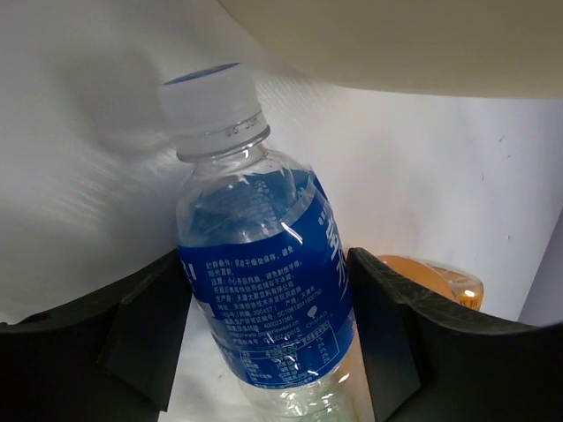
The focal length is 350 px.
<question>Depth of pixel (117, 386) from the viewer? I need it in centimetres.</question>
<answer>8.2 centimetres.</answer>
<question>Depth estimate for pixel (74, 172), please. I need it in centimetres.</question>
<answer>11.6 centimetres.</answer>
<question>Pixel (47, 153) is how far from the camera? I need it in centimetres.</question>
<answer>11.0 centimetres.</answer>
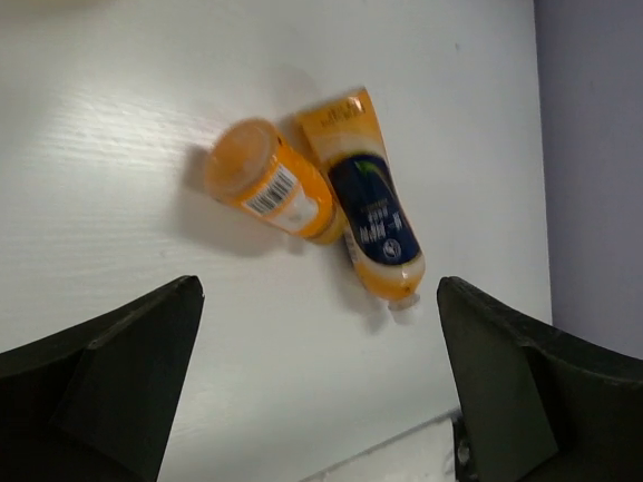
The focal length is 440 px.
<question>Depth of pixel (570, 343) from the viewer? I need it in centimetres.</question>
<answer>8.6 centimetres.</answer>
<question>Depth estimate for pixel (178, 374), please. I need it in centimetres.</question>
<answer>13.2 centimetres.</answer>
<question>Pixel (113, 163) is how far from the camera? I need it in centimetres.</question>
<answer>27.5 centimetres.</answer>
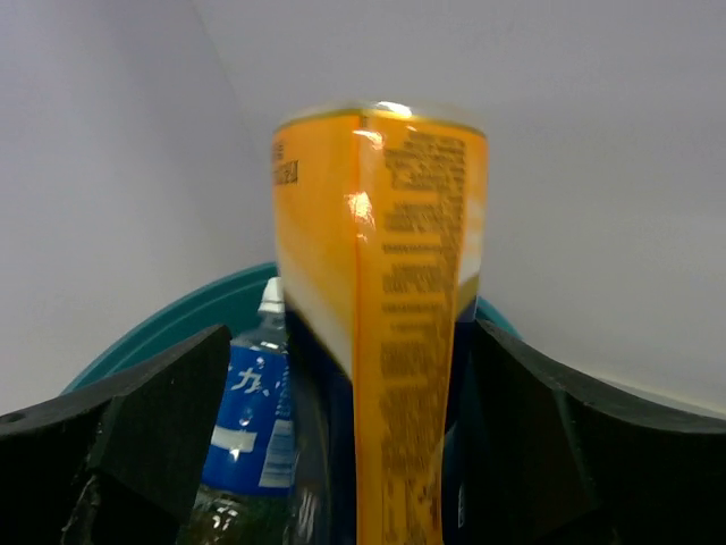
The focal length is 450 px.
<question>Depth of pixel (242, 496) from the viewer? I need it in centimetres.</question>
<answer>20.2 centimetres.</answer>
<question>Depth estimate for pixel (162, 117), please. I need it in centimetres.</question>
<answer>45.9 centimetres.</answer>
<question>Pixel (238, 135) is how far from the camera? I need it in centimetres.</question>
<answer>53.4 centimetres.</answer>
